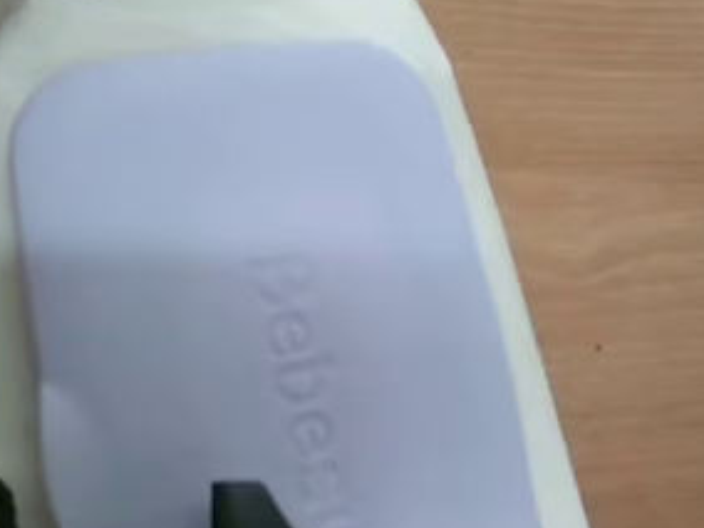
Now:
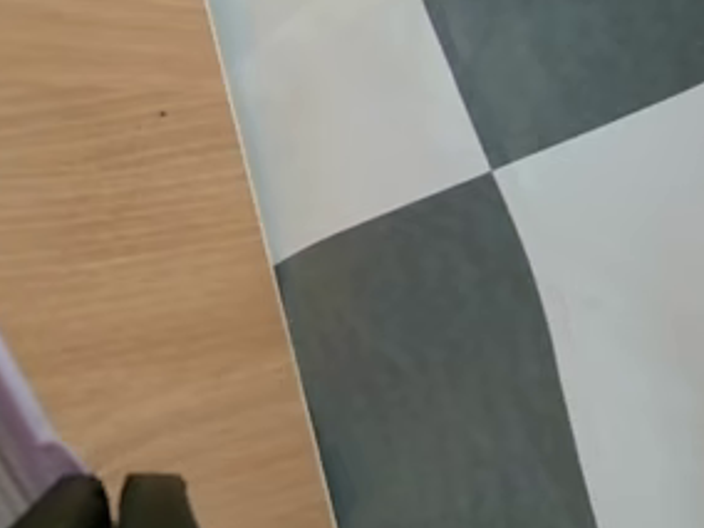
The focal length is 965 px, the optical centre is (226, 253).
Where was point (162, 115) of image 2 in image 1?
out of view
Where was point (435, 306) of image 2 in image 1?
out of view
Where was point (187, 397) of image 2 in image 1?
[679, 221]
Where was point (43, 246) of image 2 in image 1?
[555, 48]
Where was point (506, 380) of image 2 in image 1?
out of view
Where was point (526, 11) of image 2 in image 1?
out of view
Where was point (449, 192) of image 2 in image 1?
out of view
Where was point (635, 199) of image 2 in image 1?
out of view
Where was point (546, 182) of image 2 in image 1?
out of view
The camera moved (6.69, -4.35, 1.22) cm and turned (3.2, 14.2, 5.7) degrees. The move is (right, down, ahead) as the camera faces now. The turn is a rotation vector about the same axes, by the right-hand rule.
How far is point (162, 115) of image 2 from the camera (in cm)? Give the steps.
In image 1: out of view, so can't triangulate
Estimated depth ≈ 29.7 cm
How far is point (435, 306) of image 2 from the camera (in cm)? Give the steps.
In image 1: out of view, so can't triangulate
Estimated depth ≈ 28.2 cm
